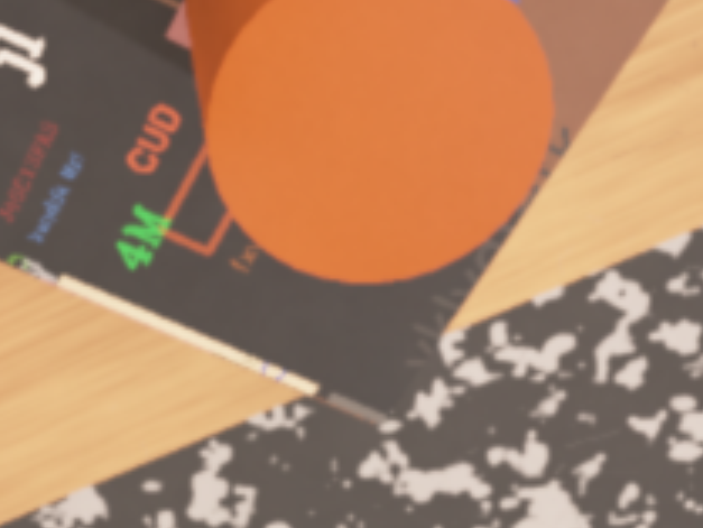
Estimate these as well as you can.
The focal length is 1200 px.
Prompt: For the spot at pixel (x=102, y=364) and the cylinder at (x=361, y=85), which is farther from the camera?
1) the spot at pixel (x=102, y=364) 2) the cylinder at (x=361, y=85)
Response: 1)

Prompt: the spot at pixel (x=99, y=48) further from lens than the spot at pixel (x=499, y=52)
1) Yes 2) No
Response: 1)

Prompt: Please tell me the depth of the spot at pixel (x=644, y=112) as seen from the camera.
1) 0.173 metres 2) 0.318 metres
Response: 2)

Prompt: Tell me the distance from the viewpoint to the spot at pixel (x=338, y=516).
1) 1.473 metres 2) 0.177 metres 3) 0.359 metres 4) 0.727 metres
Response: 3)

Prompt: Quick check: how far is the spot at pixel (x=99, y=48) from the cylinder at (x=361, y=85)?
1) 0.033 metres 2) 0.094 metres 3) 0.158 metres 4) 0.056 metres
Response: 2)

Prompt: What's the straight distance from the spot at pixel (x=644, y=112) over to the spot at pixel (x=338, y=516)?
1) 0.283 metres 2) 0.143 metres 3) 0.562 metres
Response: 2)

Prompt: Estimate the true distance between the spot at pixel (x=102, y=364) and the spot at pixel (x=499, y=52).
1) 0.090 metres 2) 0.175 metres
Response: 2)

